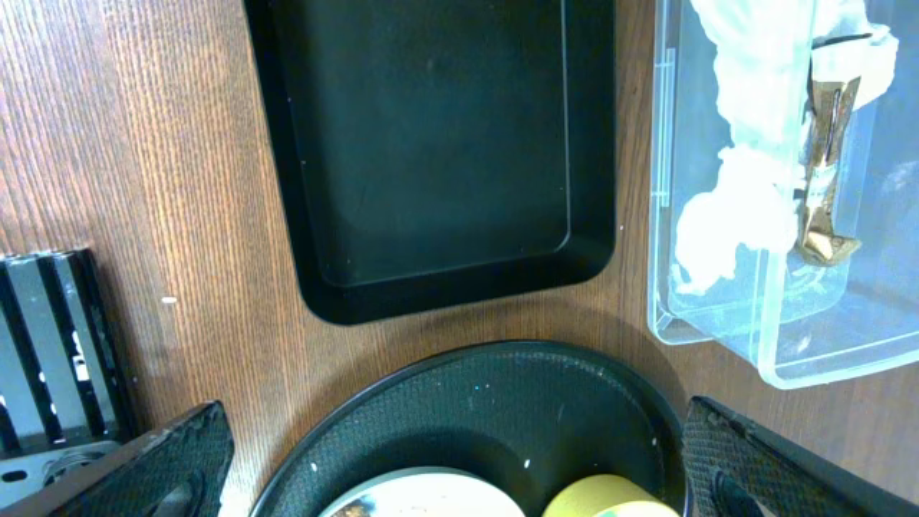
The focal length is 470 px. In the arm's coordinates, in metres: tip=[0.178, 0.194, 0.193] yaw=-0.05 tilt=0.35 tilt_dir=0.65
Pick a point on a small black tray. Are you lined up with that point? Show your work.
Small black tray: pixel (441, 99)
Going straight down, the gripper lands at: (372, 238)
Offset right in the picture ≈ 0.043 m
Offset up in the picture ≈ 0.083 m
Picture right, in the arm's axes = (cos(yaw), sin(yaw)) = (cos(-0.05), sin(-0.05)) = (0.999, -0.050)
Picture up, in the arm's axes = (-sin(yaw), cos(yaw)) = (0.050, 0.999)
Move = offset right * picture right + offset up * picture up = 0.043 * (0.999, -0.050) + 0.083 * (0.050, 0.999) = (0.047, 0.081) m
Goal = tip + move = (0.178, 0.194) + (0.047, 0.081) = (0.225, 0.275) m
Distance to move = sqrt(0.047^2 + 0.081^2) = 0.094 m
Lined up (within 0.02 m)? 0.094 >= 0.02, so no
